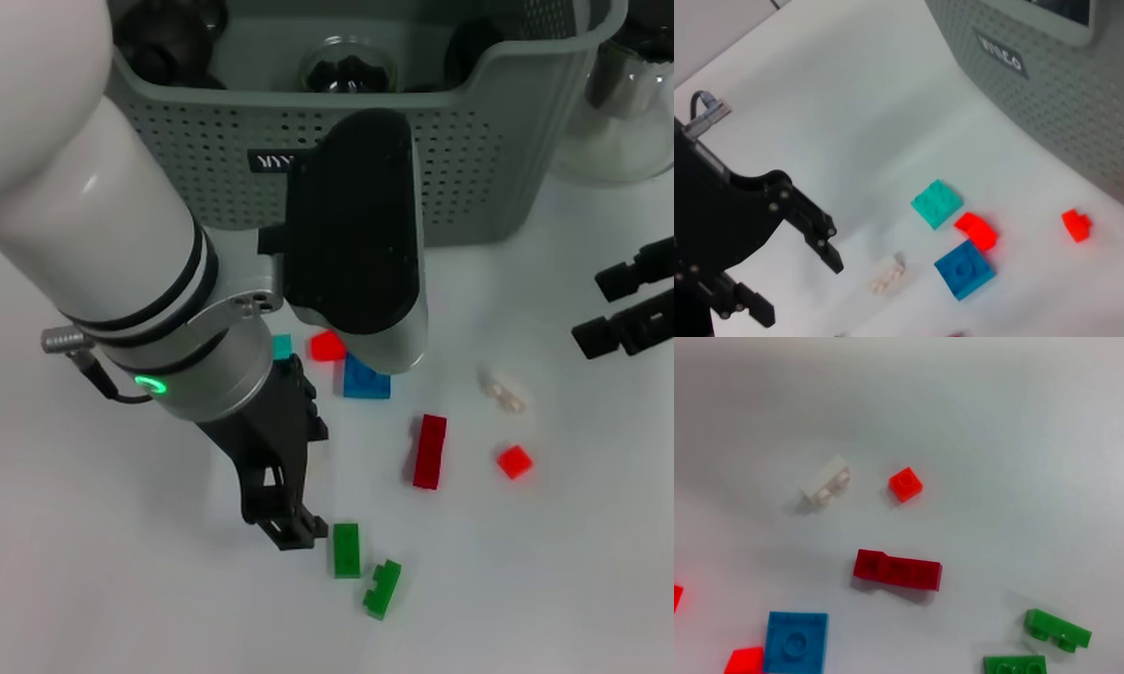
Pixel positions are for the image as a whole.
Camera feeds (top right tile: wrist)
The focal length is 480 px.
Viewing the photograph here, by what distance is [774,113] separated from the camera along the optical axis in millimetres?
584

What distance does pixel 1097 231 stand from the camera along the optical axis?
1.047ft

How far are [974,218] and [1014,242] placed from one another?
0.03m

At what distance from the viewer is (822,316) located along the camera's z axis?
0.38 meters

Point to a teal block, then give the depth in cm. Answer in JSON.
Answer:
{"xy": [936, 203], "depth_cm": 38.2}

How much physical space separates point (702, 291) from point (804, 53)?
40.9 centimetres

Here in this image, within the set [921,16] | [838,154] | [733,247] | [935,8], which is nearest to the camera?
[733,247]

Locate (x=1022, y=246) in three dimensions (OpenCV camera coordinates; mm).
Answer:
(87, 55, 337)

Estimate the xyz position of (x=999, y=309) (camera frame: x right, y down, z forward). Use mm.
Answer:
(67, 94, 320)

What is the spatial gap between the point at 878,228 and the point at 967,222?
0.283ft

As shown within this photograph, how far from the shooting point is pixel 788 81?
61.2cm

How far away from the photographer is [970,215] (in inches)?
14.03

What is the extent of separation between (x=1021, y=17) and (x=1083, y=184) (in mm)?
157

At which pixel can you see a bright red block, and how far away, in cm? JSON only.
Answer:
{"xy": [976, 230], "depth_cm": 34.4}

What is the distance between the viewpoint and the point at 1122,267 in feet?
0.98

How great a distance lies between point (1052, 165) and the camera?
14.27 inches

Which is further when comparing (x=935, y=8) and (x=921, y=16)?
(x=921, y=16)

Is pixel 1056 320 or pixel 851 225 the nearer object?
pixel 1056 320

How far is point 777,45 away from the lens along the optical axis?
0.68m
